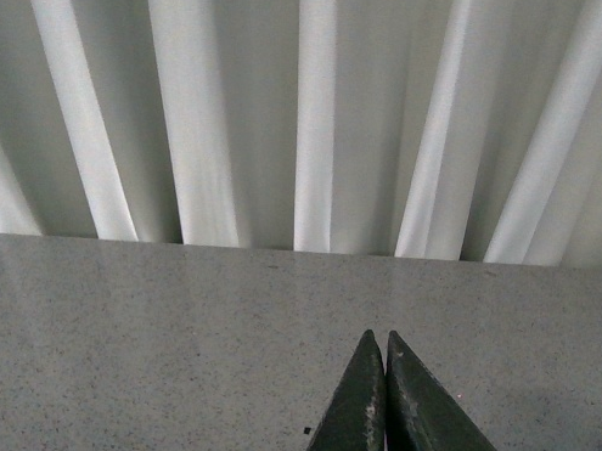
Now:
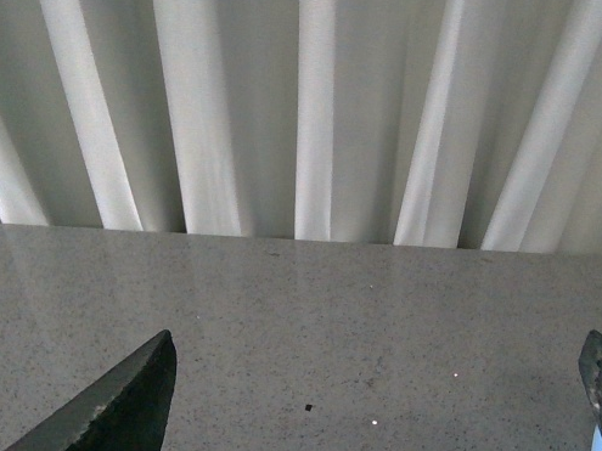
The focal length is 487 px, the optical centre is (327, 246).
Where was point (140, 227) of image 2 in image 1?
[135, 238]
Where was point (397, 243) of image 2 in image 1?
[398, 255]
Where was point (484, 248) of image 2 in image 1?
[487, 261]
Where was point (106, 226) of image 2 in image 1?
[100, 236]
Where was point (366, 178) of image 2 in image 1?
[367, 188]
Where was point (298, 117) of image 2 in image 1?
[297, 127]
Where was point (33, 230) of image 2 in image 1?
[25, 240]
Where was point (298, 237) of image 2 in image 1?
[297, 249]
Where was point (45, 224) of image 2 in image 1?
[38, 234]
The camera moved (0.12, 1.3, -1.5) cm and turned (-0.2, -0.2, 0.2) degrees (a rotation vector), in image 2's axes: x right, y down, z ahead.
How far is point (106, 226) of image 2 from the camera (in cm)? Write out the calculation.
Same point in image 1: (100, 236)
Lens distortion: small
Without the rotation = (100, 236) rotated by (0.2, 0.2, -0.2) degrees = (102, 235)
Parallax in y = 235 - 226 = 9 px, too small to triangulate
Depth ~ 68.7 cm
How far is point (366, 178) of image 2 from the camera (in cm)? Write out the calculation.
Same point in image 1: (367, 188)
Lens distortion: small
Without the rotation = (367, 188) rotated by (0.2, 0.2, -0.2) degrees = (369, 186)
Parallax in y = 186 - 178 = 8 px, too small to triangulate
Depth ~ 62.6 cm
